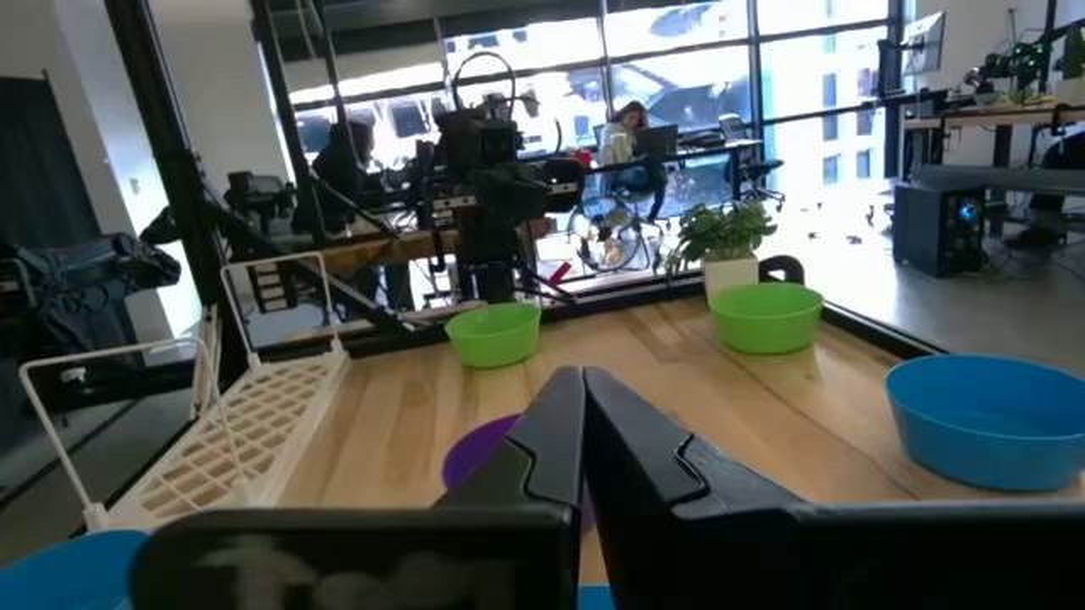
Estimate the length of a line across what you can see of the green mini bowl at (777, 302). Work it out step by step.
Actual span ≈ 10.1 cm
Edges: (716, 318), (819, 318)
Span in the image = 819 - 716 = 103 px
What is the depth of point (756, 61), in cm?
440.5
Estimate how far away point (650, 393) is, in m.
0.530
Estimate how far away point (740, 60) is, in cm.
442.7
